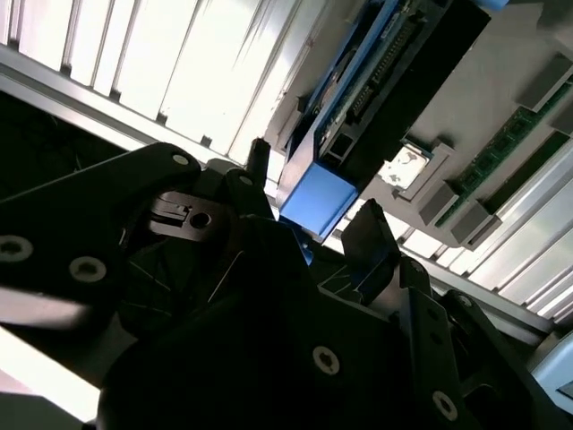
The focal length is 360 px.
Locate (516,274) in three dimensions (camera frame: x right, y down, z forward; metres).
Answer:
(0.229, 0.061, 0.348)

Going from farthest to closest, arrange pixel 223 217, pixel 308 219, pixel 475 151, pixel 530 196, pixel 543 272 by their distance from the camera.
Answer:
pixel 543 272 → pixel 530 196 → pixel 475 151 → pixel 308 219 → pixel 223 217

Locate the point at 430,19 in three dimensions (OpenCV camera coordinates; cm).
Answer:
(4.5, -6.1, 10.9)

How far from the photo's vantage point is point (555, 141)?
265mm

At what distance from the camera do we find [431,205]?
0.30m

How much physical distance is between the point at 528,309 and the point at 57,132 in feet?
4.38

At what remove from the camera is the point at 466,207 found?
0.30 m

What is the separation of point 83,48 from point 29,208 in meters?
0.26

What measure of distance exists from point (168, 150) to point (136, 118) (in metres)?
0.21

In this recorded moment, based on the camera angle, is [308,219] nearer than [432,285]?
Yes

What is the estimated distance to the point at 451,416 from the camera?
67mm

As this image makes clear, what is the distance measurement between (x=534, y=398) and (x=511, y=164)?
247mm

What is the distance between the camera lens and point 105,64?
270mm

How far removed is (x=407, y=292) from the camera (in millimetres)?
100

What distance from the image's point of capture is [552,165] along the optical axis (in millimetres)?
290

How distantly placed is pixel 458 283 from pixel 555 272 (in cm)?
9.1

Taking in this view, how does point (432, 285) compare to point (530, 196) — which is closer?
point (530, 196)

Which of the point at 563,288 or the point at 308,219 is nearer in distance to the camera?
the point at 308,219

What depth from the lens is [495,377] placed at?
3.69 inches

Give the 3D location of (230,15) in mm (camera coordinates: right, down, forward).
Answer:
(-39, -140, 249)

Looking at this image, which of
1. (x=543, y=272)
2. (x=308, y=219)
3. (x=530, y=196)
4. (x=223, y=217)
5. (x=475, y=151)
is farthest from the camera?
(x=543, y=272)

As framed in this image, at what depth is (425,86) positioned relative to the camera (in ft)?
0.39
